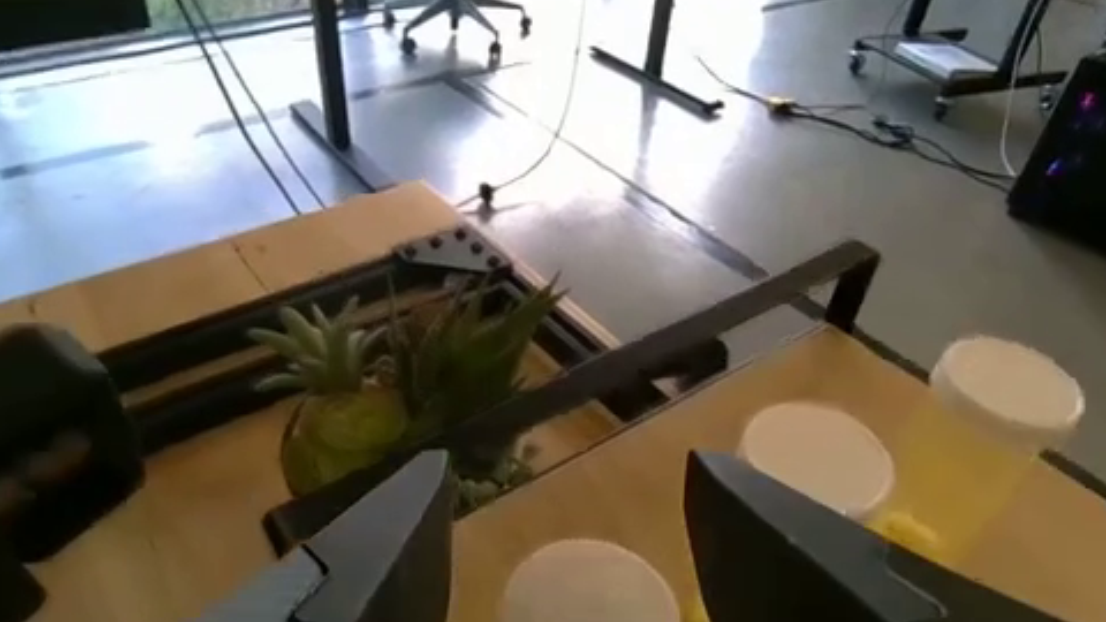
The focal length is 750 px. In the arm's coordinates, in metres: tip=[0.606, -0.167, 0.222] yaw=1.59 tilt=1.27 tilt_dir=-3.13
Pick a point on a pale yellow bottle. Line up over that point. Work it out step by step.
Pale yellow bottle: at (998, 411)
Where the gripper would land: (576, 543)
Offset right in the picture ≈ 0.085 m
Offset up in the picture ≈ 0.031 m
Picture right, in the arm's axes = (cos(yaw), sin(yaw)) = (cos(1.59), sin(1.59)) = (-0.019, 1.000)
Picture up, in the arm's axes = (-sin(yaw), cos(yaw)) = (-1.000, -0.019)
Move = offset right · picture right + offset up · picture up = 0.085 · (-0.019, 1.000) + 0.031 · (-1.000, -0.019) = (-0.033, 0.084) m
Target = tip + move = (0.606, -0.167) + (-0.033, 0.084) = (0.573, -0.083) m
Distance to move = √((-0.033)² + 0.084²) = 0.090 m
Lined up before moving (within 0.02 m)? 0.090 ≥ 0.02, so no
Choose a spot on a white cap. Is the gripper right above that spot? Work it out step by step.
White cap: at (591, 613)
Where the gripper would land: (576, 543)
Offset right in the picture ≈ 0.002 m
Offset up in the picture ≈ -0.012 m
Picture right, in the arm's axes = (cos(yaw), sin(yaw)) = (cos(1.59), sin(1.59)) = (-0.019, 1.000)
Picture up, in the arm's axes = (-sin(yaw), cos(yaw)) = (-1.000, -0.019)
Move = offset right · picture right + offset up · picture up = 0.002 · (-0.019, 1.000) + (-0.012) · (-1.000, -0.019) = (0.012, 0.002) m
Target = tip + move = (0.606, -0.167) + (0.012, 0.002) = (0.618, -0.165) m
Distance to move = √(0.012² + 0.002²) = 0.012 m
Lined up (within 0.02 m)? 0.012 < 0.02, so yes
